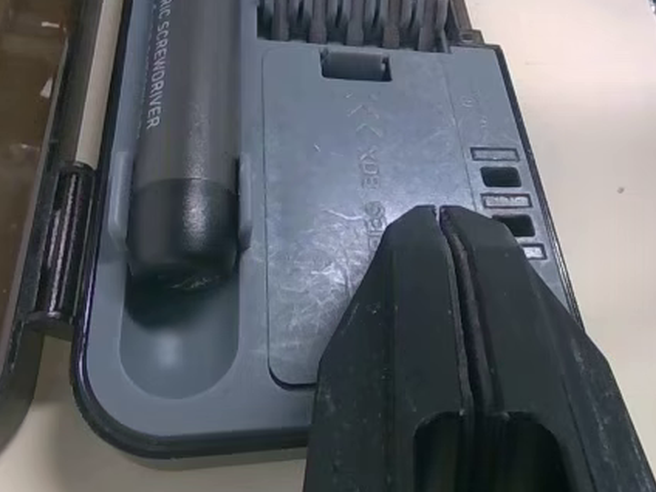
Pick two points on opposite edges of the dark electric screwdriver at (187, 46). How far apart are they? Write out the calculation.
Actual size ≈ 1.6 cm
Endpoints: (150, 46), (239, 47)
Size in the image = √((239 - 150)² + (47 - 46)²) = 89 px
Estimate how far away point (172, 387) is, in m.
0.087
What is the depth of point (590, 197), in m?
0.145
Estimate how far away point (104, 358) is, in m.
0.086
